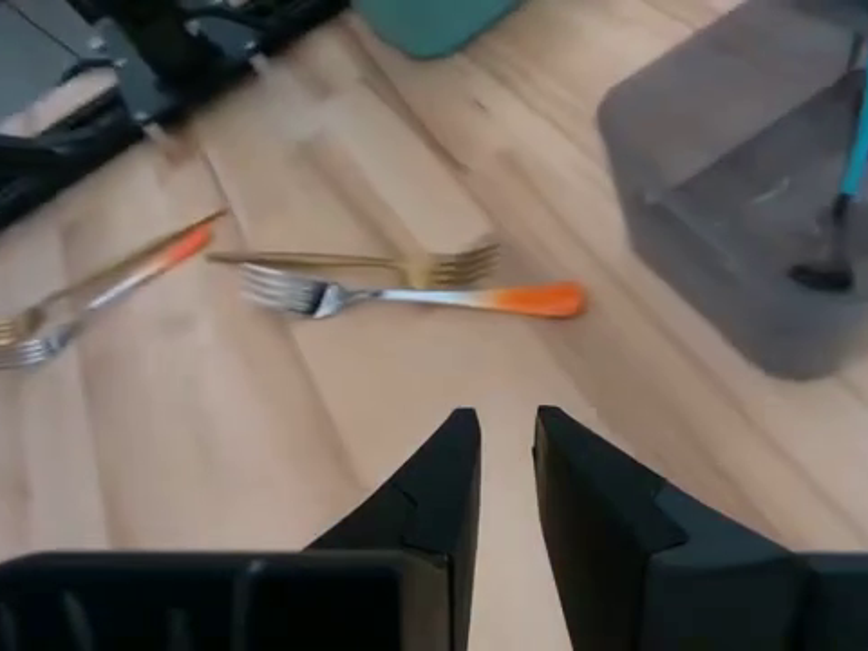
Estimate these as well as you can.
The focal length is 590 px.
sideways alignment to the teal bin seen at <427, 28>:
left by 0.03 metres
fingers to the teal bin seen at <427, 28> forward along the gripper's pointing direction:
0.37 metres
